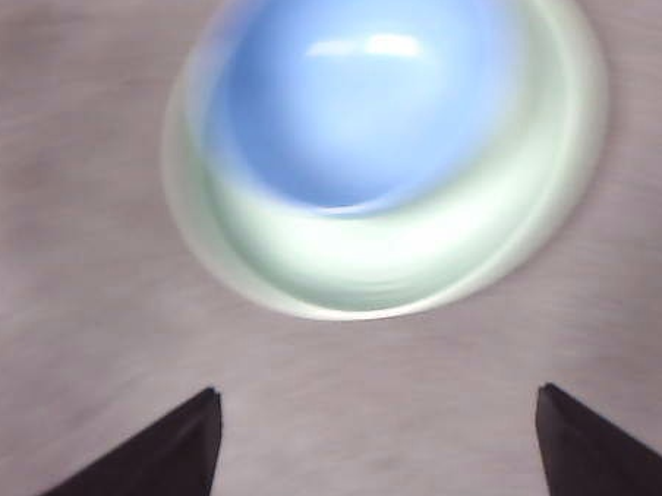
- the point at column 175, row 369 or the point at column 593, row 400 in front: The point at column 593, row 400.
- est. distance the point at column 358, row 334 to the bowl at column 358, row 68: 0.138 m.
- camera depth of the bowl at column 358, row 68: 0.343 m.
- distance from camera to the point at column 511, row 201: 0.305 m.
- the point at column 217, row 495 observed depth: 0.311 m.
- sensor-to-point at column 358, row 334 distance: 0.316 m.
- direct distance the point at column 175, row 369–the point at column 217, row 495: 0.065 m.
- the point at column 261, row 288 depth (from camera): 0.336 m.
